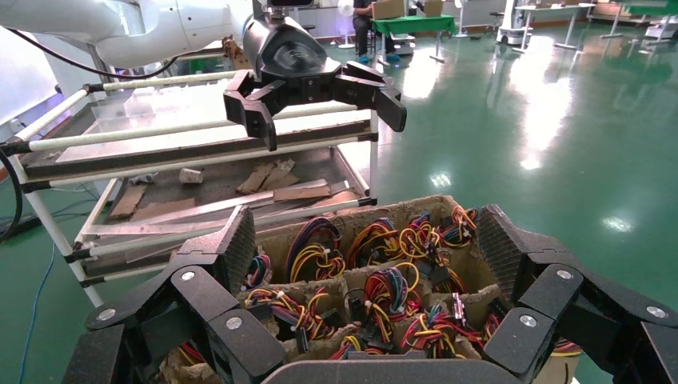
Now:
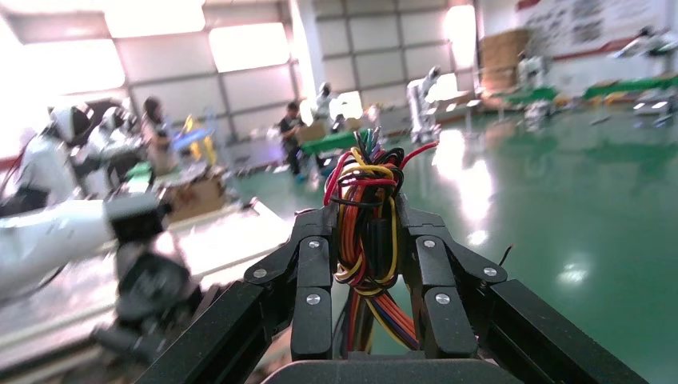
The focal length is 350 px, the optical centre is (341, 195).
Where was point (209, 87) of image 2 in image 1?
out of view
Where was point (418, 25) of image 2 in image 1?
out of view
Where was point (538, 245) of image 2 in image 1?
[607, 177]
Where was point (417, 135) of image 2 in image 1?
[504, 34]
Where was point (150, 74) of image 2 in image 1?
out of view
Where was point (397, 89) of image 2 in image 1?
out of view
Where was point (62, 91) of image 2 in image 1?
out of view
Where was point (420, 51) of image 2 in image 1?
out of view
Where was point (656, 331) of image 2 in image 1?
out of view
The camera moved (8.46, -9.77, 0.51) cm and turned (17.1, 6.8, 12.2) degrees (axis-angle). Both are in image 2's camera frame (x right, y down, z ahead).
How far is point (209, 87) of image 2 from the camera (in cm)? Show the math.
Match in image 1: out of view, so can't triangulate
Depth ≈ 509.7 cm
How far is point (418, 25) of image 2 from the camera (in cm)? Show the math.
Match in image 1: out of view, so can't triangulate
Depth ≈ 605.2 cm
